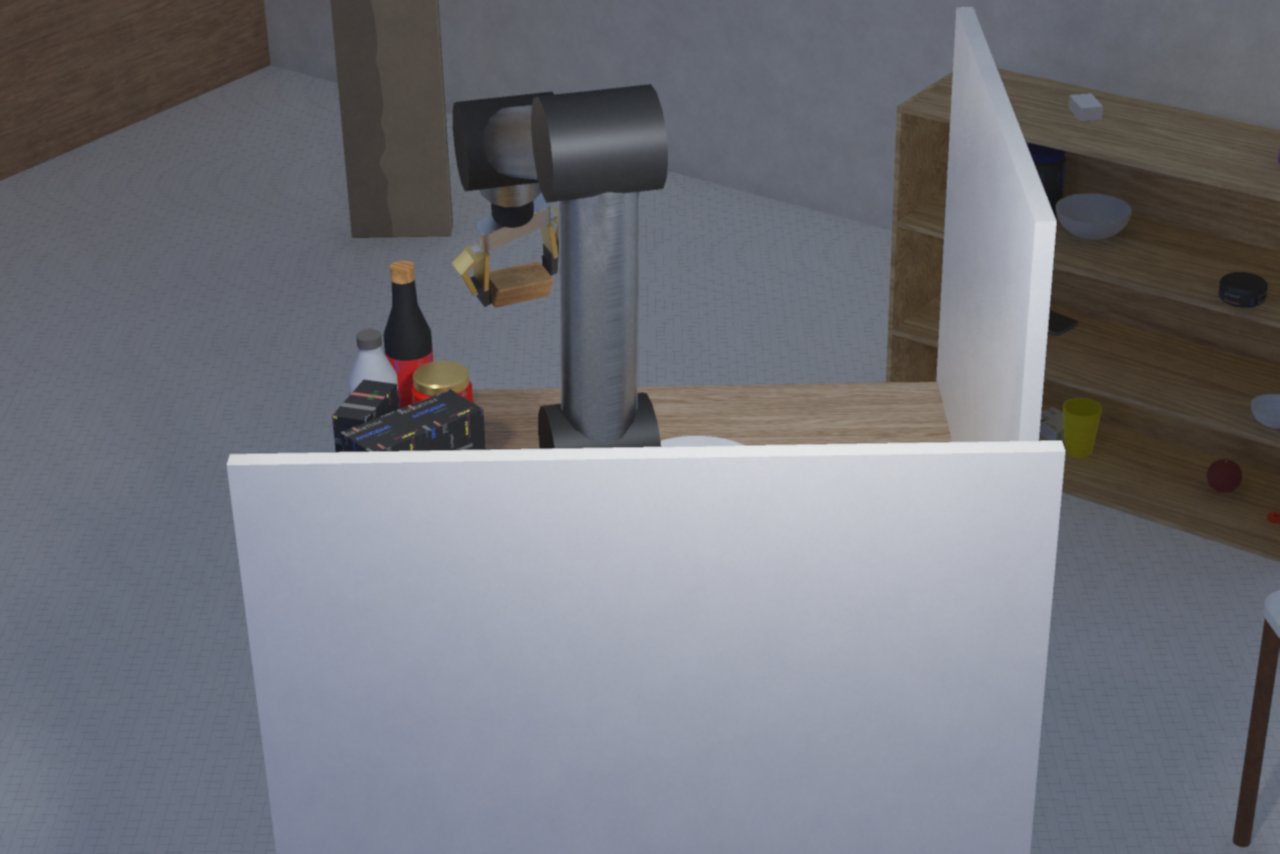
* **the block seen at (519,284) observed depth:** 284 centimetres
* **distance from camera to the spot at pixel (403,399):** 281 centimetres
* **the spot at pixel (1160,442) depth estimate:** 461 centimetres
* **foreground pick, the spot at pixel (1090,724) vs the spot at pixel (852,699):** the spot at pixel (852,699)
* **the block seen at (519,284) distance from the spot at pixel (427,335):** 14 centimetres
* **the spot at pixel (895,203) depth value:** 441 centimetres
